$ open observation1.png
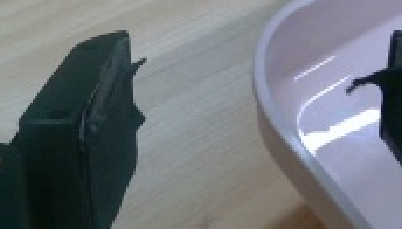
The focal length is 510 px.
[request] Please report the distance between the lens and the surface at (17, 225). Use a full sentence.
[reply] The picture puts the surface at (17, 225) at a depth of 6.4 cm.
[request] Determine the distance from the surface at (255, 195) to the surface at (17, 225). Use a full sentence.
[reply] Going straight from the surface at (255, 195) to the surface at (17, 225) covers 15.3 cm.
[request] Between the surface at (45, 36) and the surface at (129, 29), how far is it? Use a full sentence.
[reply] The distance of the surface at (129, 29) from the surface at (45, 36) is about 3.7 cm.
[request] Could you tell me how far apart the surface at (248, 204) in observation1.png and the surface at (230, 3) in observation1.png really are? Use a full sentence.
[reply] As the crow flies, the surface at (248, 204) in observation1.png to the surface at (230, 3) in observation1.png is 9.7 cm.
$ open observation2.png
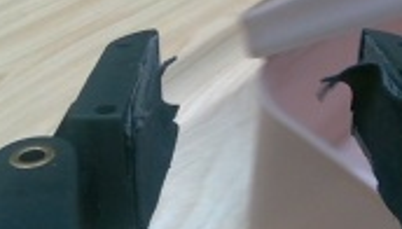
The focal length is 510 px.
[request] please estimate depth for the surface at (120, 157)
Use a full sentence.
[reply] The surface at (120, 157) sits 8.0 cm from the camera.
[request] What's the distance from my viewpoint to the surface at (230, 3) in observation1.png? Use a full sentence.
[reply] The z-distance from the camera to the surface at (230, 3) in observation1.png is 24.3 cm.
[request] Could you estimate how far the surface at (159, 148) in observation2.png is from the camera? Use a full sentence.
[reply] The range from the camera to the surface at (159, 148) in observation2.png is 9.8 cm.
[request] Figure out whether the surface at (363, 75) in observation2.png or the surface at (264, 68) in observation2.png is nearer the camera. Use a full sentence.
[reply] Of the surface at (264, 68) in observation2.png and the surface at (363, 75) in observation2.png, the lower depth value goes to the surface at (363, 75) in observation2.png.
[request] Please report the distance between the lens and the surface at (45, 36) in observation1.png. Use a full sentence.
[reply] The surface at (45, 36) in observation1.png has a depth from the camera of 22.4 cm.
